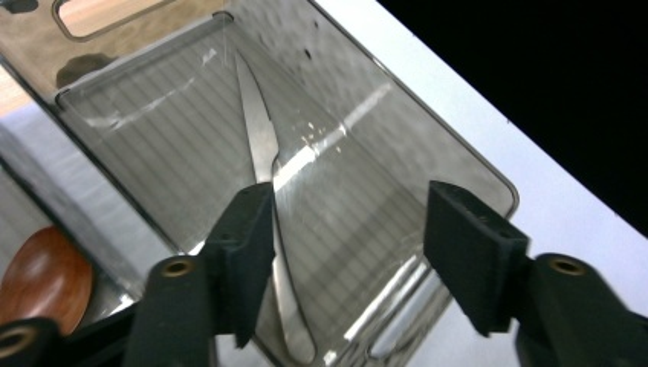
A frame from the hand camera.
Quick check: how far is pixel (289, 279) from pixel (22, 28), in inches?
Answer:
8.3
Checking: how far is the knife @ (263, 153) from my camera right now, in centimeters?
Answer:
24.2
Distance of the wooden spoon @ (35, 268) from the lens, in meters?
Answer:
0.166
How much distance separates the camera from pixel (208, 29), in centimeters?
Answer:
27.1
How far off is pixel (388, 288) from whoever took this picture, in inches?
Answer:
9.0
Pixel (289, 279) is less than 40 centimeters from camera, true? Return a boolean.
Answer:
true
